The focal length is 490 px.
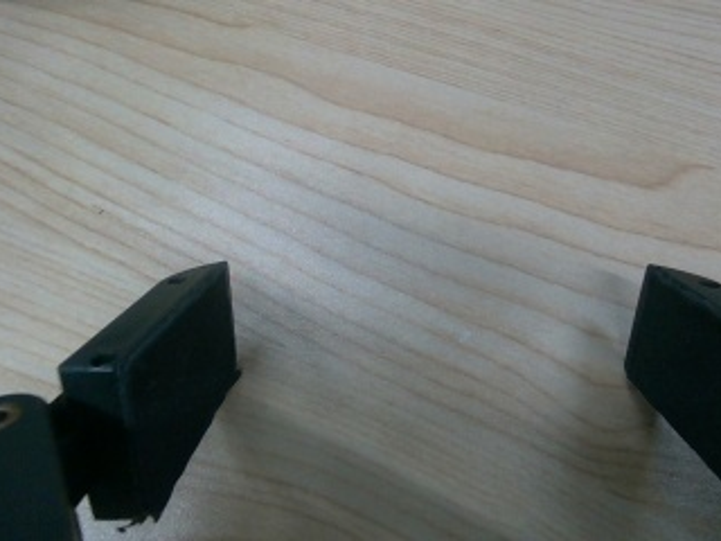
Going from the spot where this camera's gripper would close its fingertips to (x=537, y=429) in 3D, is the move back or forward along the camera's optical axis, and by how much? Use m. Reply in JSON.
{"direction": "back", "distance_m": 0.019}

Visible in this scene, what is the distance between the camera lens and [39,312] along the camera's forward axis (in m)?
0.109

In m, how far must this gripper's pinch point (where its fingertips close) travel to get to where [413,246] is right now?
0.014

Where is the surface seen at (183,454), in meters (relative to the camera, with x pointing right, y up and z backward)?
(-0.026, -0.028, -0.074)

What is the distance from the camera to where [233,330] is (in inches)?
3.84

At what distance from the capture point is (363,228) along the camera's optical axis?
11.6cm

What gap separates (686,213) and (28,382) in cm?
15.1

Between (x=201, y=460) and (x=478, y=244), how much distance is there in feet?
0.242

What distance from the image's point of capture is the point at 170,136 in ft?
0.433

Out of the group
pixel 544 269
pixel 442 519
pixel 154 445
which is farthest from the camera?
pixel 544 269

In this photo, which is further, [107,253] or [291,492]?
[107,253]

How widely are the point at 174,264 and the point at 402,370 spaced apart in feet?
0.188

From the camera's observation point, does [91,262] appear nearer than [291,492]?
No

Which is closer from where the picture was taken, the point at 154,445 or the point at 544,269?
the point at 154,445

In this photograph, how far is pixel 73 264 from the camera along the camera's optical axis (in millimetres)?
115

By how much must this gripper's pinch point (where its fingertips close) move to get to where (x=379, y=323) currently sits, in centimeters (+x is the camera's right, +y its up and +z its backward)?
(-1.0, -0.3, 0.7)

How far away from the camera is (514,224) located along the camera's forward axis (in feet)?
0.376

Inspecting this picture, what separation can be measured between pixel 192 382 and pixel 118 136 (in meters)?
0.086

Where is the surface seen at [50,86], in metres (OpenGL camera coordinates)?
(-0.088, 0.052, -0.142)

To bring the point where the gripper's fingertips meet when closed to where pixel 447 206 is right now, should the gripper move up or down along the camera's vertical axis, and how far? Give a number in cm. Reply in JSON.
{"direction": "up", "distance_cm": 2.4}

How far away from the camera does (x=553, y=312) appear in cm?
10.4

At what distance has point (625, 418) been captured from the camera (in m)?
0.093

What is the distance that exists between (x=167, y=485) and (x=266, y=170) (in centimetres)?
7.9

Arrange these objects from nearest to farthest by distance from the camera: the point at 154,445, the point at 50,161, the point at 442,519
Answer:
the point at 154,445
the point at 442,519
the point at 50,161

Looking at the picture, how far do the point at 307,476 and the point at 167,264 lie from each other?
5.7 centimetres

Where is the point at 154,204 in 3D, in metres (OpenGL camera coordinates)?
(-0.050, 0.016, -0.122)

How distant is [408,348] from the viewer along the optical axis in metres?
0.102
